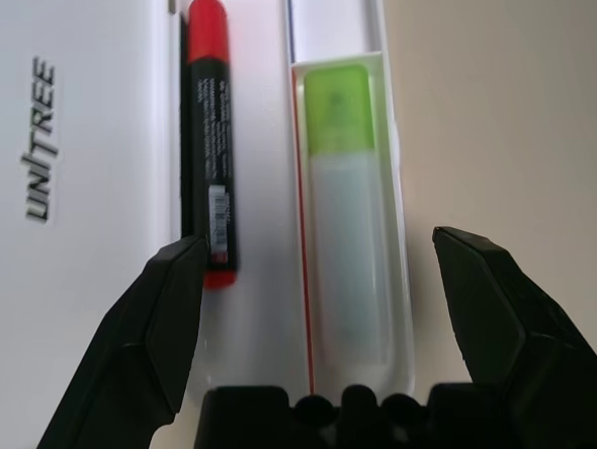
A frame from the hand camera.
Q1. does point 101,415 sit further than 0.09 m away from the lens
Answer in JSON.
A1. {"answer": false}

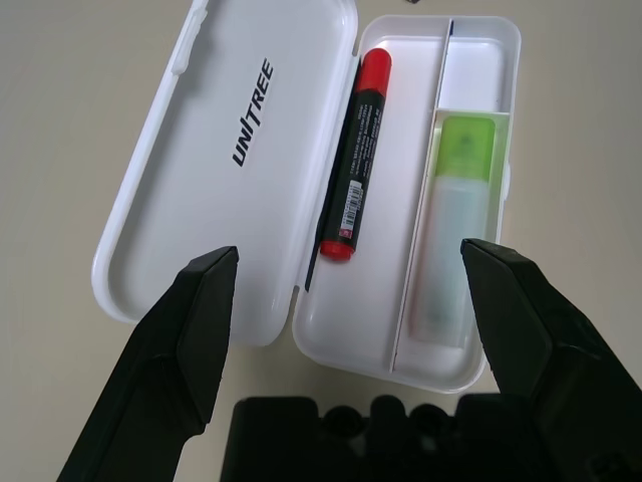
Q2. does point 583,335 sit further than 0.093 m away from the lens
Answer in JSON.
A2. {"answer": false}

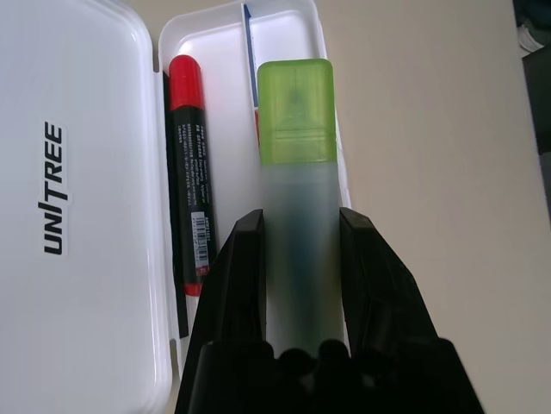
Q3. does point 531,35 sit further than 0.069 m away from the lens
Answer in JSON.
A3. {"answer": true}

